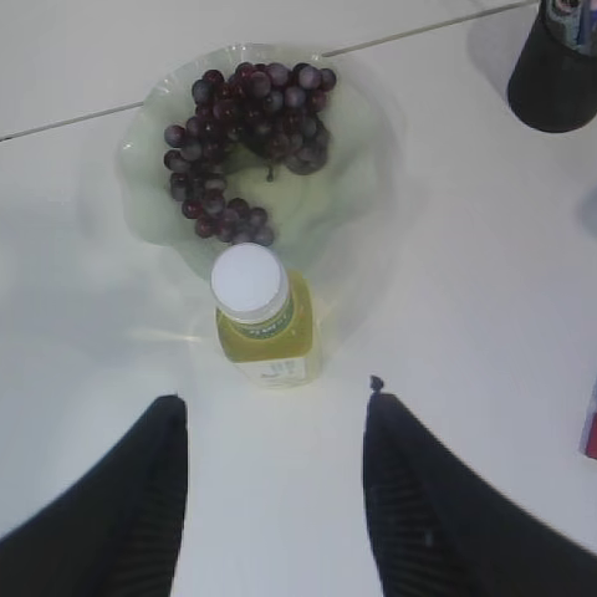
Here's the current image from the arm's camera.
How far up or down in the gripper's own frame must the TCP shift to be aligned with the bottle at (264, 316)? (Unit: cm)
6 cm down

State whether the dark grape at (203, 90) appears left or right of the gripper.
left

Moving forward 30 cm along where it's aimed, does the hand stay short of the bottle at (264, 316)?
nope

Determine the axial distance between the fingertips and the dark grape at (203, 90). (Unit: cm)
43 cm

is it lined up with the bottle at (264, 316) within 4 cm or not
nope

